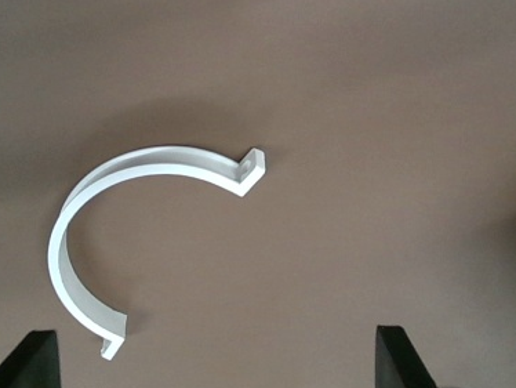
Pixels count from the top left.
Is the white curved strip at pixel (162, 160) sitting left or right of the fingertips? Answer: Left
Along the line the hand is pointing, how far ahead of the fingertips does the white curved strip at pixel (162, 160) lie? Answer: 0.18 m
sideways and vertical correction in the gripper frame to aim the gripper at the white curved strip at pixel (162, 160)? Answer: 0.05 m to the left; 0.03 m up
